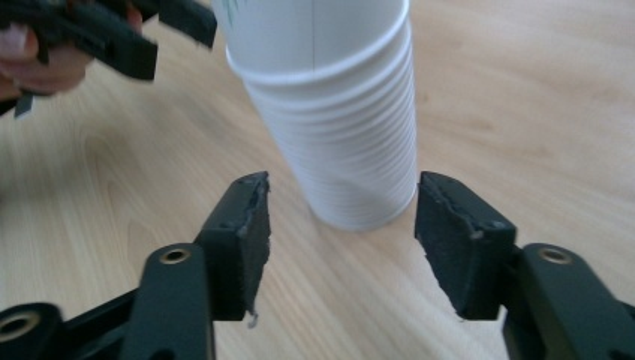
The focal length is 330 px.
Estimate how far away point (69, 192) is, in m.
0.29
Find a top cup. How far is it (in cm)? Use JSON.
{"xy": [300, 38], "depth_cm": 10.0}
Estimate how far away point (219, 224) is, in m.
0.07
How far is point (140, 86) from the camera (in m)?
0.36
